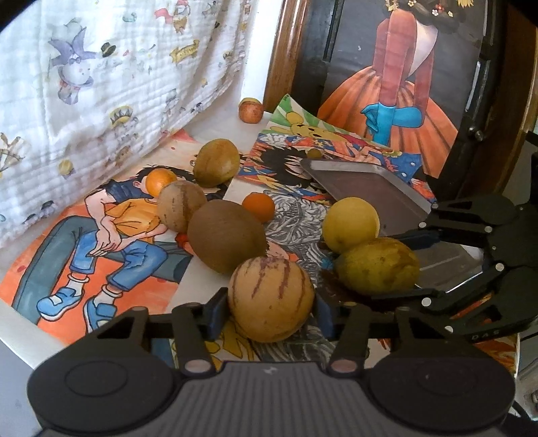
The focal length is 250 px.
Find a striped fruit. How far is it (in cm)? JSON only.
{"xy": [269, 291], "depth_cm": 12.6}
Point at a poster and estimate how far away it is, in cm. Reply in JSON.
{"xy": [402, 67], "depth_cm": 68.1}
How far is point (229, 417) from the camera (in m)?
0.040
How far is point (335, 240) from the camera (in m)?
0.217
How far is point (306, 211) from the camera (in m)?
0.287
